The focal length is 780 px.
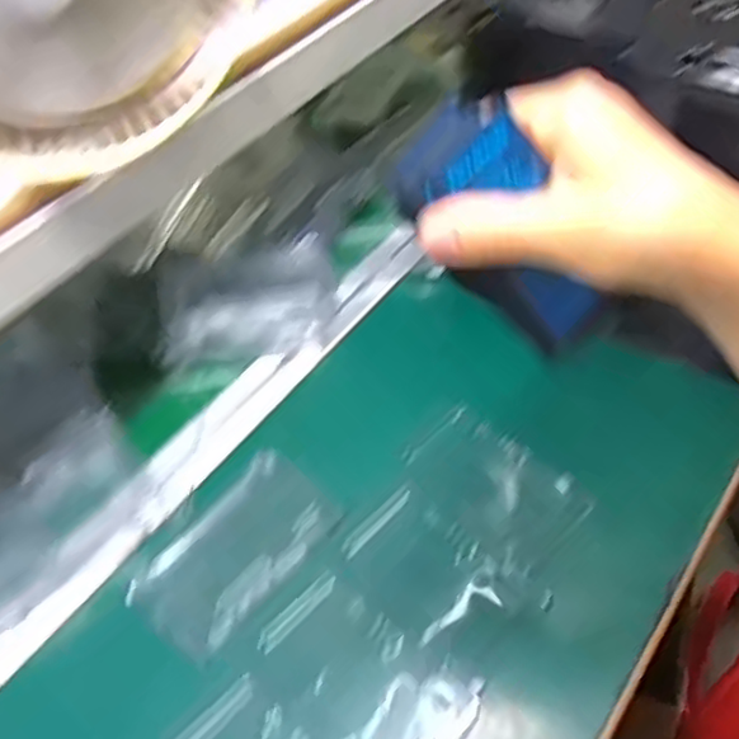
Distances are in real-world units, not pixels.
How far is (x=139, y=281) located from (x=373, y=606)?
1.052 feet

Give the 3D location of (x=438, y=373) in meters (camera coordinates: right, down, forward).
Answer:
(0.050, 0.003, 0.569)

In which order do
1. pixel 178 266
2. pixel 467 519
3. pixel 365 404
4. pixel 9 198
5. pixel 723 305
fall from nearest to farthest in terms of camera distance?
1. pixel 723 305
2. pixel 9 198
3. pixel 467 519
4. pixel 365 404
5. pixel 178 266

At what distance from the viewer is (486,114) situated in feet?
1.012

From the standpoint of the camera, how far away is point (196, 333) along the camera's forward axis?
591mm

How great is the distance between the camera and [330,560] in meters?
0.491

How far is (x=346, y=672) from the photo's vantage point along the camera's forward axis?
17.59 inches

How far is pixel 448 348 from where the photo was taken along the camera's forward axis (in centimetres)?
57.5

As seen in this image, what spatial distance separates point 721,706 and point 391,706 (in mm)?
625

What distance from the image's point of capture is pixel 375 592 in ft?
1.562

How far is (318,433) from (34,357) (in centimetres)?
21.4

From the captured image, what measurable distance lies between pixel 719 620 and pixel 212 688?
0.906m

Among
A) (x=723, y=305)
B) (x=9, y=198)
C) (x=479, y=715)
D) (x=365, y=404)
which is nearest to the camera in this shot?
(x=723, y=305)

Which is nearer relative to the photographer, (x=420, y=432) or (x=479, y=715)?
(x=479, y=715)

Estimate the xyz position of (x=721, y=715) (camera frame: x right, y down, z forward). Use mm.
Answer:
(400, 393, 887)

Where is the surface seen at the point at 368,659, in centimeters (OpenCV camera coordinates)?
(0.0, 16.8, 45.1)

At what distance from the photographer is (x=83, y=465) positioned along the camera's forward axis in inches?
20.61

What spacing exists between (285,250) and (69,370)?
0.190m

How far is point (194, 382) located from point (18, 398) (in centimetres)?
12.2

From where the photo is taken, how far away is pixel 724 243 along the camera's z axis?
0.978 ft

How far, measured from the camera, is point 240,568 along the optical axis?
0.489m

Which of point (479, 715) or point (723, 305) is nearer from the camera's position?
point (723, 305)

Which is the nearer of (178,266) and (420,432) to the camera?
(420,432)
